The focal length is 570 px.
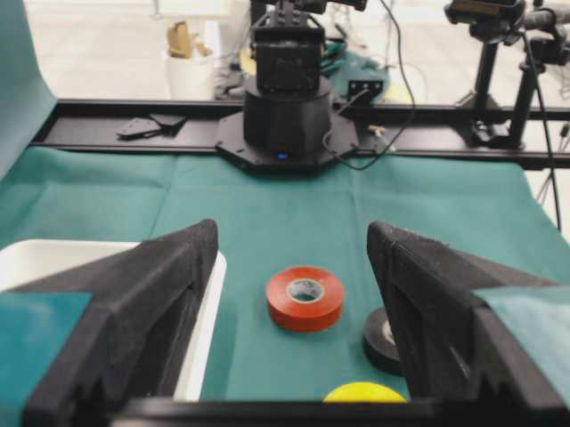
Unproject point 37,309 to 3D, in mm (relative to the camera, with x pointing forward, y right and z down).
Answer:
(98, -41, 17)

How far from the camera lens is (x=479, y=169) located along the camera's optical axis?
2.641ft

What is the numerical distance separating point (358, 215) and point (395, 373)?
25.5 centimetres

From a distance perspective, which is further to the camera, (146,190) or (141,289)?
(146,190)

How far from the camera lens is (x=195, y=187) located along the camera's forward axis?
29.75 inches

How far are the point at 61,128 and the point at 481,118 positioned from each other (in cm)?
69.2

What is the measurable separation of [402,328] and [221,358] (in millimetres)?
374

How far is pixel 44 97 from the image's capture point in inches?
35.90

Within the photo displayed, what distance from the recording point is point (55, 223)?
0.675m

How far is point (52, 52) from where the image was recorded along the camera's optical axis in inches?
148.21

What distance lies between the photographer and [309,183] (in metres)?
0.766

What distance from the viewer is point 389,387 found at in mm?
471

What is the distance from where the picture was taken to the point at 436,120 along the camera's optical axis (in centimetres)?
95.9

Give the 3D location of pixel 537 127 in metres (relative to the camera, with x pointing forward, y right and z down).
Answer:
(0.937, 0.434, -0.136)

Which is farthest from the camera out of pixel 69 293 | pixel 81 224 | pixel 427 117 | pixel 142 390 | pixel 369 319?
pixel 427 117

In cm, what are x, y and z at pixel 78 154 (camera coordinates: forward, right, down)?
(83.0, -28.9, -8.1)

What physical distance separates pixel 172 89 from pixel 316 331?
2.412 m

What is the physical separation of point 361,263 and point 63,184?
414mm

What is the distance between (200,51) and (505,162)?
89.43 inches

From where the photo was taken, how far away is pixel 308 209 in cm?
70.8

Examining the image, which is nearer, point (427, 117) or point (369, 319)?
point (369, 319)

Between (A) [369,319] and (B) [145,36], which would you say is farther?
(B) [145,36]

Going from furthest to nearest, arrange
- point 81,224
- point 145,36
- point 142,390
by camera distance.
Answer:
1. point 145,36
2. point 81,224
3. point 142,390
